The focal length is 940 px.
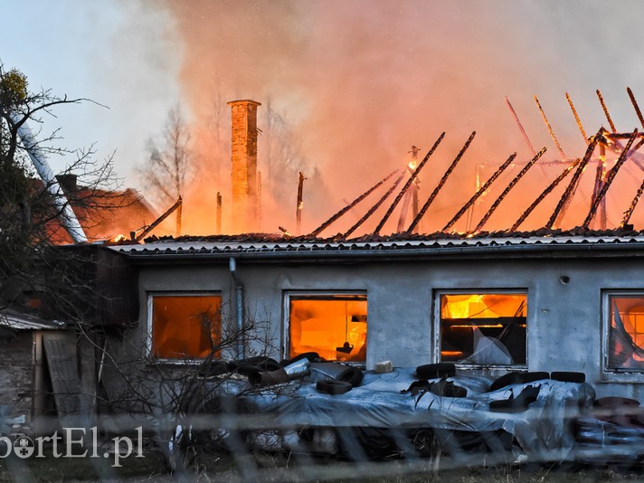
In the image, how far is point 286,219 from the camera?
34636 mm

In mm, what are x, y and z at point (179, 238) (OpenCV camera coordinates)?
(-2491, -55, 16457)

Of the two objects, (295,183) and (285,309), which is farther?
(295,183)

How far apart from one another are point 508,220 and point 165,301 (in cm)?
2166

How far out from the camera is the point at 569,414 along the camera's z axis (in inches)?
432

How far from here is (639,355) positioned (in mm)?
12265

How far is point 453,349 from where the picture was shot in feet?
43.1

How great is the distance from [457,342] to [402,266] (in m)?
1.30

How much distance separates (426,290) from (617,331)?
2594 mm

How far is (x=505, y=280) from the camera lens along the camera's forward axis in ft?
41.7

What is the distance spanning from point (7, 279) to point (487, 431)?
19.8 ft

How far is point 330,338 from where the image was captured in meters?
13.9

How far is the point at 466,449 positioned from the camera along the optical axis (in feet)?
35.8

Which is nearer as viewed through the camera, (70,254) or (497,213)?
(70,254)

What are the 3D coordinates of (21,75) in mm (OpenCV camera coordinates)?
(-4185, -2309, 13111)

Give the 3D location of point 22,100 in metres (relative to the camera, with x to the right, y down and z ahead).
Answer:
(-3.80, -1.78, 11.95)

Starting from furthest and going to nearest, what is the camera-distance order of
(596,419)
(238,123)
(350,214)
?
(350,214) → (238,123) → (596,419)

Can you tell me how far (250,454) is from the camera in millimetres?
11304

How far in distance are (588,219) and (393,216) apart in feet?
62.9

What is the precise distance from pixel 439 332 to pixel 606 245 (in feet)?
8.65

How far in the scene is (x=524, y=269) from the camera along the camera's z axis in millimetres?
12628

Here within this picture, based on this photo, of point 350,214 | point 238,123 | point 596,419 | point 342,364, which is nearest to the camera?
point 596,419

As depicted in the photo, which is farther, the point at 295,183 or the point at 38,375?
the point at 295,183
